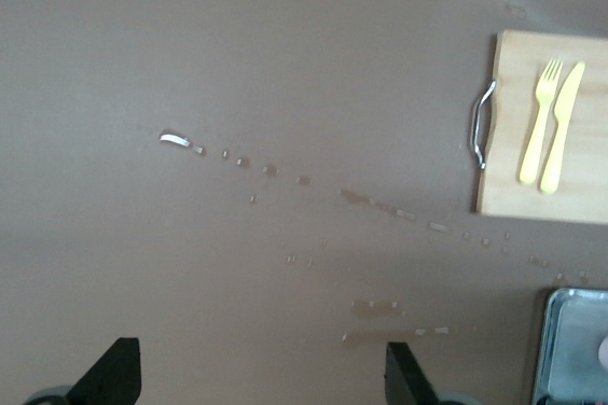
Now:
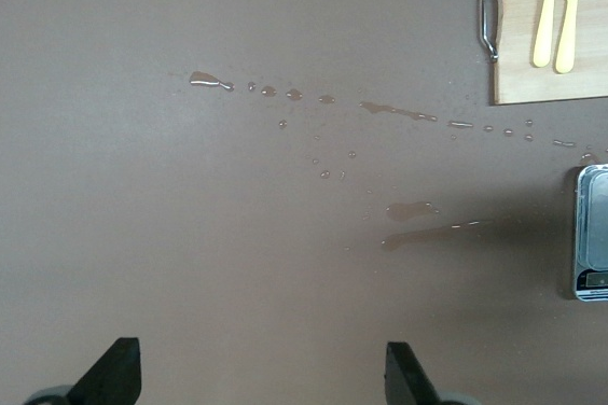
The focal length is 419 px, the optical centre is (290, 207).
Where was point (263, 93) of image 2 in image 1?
[237, 163]
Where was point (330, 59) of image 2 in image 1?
[314, 140]
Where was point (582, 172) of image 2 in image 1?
[554, 295]
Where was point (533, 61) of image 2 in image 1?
[519, 177]
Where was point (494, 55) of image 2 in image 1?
[481, 164]
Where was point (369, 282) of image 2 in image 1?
[321, 379]
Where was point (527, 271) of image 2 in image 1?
[486, 388]
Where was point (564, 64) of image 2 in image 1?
[548, 184]
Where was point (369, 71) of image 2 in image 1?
[353, 159]
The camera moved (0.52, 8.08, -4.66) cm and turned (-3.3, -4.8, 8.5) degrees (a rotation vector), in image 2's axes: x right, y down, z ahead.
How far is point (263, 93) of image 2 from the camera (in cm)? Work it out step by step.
Same point in image 1: (237, 163)
Lens distortion: small
Without the rotation = (237, 163) rotated by (3.3, 4.8, -8.5) degrees = (264, 145)
Disparity in y = 145 − 93 = 52 px
Pixels from centre = 145 − 207 = -62 px
Depth = (focal length × move down − pixels from centre × move ahead) / disparity = (419 × 8.08 − (-62) × (-4.66)) / 52 = (3385.52 − 288.92) / 52 = 3096.6 / 52 = 59.5 cm
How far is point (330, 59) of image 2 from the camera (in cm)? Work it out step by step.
Same point in image 1: (314, 140)
Lens distortion: small
Without the rotation = (314, 140) rotated by (3.3, 4.8, -8.5) degrees = (338, 109)
Disparity in y = 109 − 59 = 50 px
Pixels from centre = 109 − 207 = -98 px
Depth = (focal length × move down − pixels from centre × move ahead) / disparity = (419 × 8.08 − (-98) × (-4.66)) / 50 = (3385.52 − 456.68) / 50 = 2928.84 / 50 = 58.6 cm
